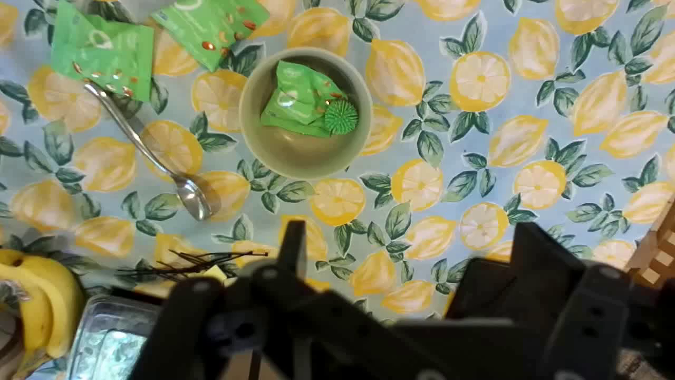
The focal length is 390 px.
Seen from the camera, the lemon-print tablecloth at (447, 174) lies at a depth of 53.4 cm.
Along the camera's viewing axis, the crinkled green snack packet at (297, 97) is 43.6 cm out.
In this image, the depth of the green toy at (340, 117) is roughly 44.3 cm.
